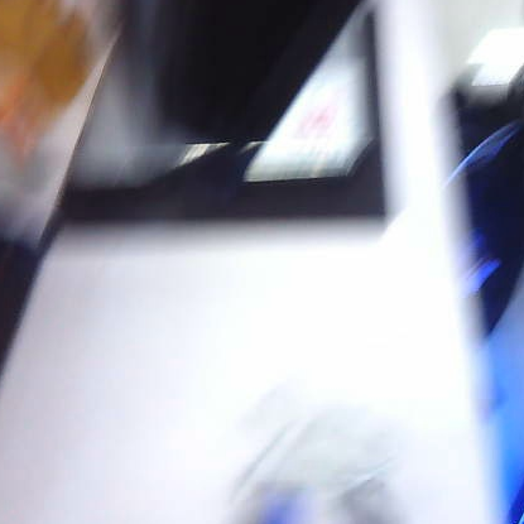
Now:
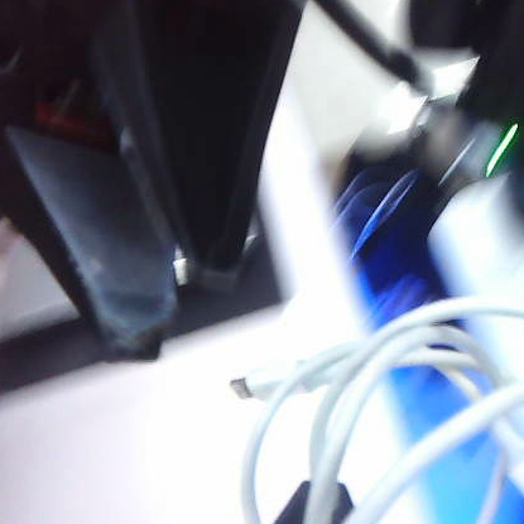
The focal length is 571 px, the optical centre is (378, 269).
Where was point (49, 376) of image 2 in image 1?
[131, 224]
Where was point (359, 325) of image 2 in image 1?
[462, 264]
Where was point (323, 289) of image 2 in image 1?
[431, 217]
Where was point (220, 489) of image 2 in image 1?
[286, 386]
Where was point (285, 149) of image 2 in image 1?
[419, 58]
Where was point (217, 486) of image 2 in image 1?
[284, 383]
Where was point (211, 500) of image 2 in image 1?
[275, 395]
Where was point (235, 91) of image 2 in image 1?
moved
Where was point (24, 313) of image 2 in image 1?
[118, 152]
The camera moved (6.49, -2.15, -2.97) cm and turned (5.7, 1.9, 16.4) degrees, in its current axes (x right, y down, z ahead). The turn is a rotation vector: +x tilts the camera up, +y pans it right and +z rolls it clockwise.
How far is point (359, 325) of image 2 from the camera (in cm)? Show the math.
Same point in image 1: (462, 264)
Lens distortion: small
With the camera's turn undone = (462, 264) rotated by (-5.7, -1.9, -16.4) degrees = (446, 299)
Shift in x = 446 - 359 = 87 px
Pixels from centre = 446 - 378 = 68 px
Depth = (focal length · move right - pixels from centre · move ahead) / shift = (571 · 6.49 - 68 · (-2.97)) / 87 = (3705.79 - (-201.96)) / 87 = 3907.75 / 87 = 44.9 cm
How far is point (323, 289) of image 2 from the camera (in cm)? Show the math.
Same point in image 1: (431, 217)
Lens distortion: small
With the camera's turn undone = (431, 217) rotated by (-5.7, -1.9, -16.4) degrees = (403, 263)
Shift in x = 403 - 323 = 80 px
Pixels from centre = 403 - 378 = 25 px
Depth = (focal length · move right - pixels from centre · move ahead) / shift = (571 · 6.49 - 25 · (-2.97)) / 80 = (3705.79 - (-74.25)) / 80 = 3780.04 / 80 = 47.3 cm
